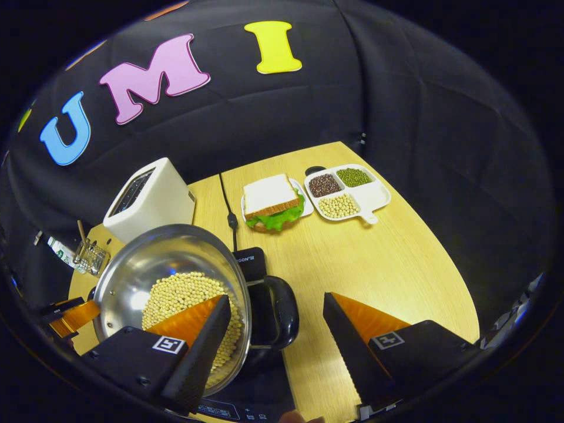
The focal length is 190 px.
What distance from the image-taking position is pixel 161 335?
0.061 m

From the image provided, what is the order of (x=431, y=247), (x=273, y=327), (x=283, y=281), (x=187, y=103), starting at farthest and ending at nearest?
(x=187, y=103) → (x=431, y=247) → (x=273, y=327) → (x=283, y=281)

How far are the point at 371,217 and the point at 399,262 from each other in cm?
10.1

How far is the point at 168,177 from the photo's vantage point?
0.366 meters

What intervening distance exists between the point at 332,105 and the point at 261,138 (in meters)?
0.329

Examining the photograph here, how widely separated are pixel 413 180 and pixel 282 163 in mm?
596

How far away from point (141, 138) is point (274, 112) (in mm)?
498

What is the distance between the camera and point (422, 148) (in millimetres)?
557

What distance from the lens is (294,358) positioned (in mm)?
175

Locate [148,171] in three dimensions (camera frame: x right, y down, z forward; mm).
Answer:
(-309, -110, 353)

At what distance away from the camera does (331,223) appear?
33.6 cm

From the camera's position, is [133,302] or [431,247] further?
[431,247]

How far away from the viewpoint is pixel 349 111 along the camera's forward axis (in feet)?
2.173

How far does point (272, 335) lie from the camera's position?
17.7cm

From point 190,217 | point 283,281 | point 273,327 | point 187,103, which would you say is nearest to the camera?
point 283,281

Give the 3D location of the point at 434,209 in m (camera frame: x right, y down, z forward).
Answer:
(0.672, -0.017, 0.632)

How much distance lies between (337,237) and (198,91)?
63.4cm

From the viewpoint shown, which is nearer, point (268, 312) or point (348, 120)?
point (268, 312)

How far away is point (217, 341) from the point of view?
9.0 cm

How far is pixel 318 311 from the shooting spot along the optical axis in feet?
0.737

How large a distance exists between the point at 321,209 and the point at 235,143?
479 millimetres

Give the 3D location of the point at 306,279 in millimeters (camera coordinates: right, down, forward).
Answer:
(38, 116, 268)
